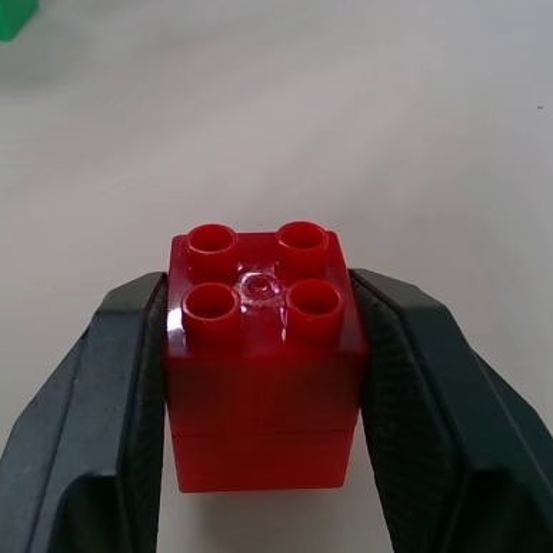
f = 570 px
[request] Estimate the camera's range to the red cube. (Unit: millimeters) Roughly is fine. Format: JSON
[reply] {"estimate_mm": 80}
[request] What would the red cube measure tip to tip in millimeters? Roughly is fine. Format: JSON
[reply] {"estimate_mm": 46}
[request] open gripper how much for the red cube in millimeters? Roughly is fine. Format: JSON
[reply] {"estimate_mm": 29}
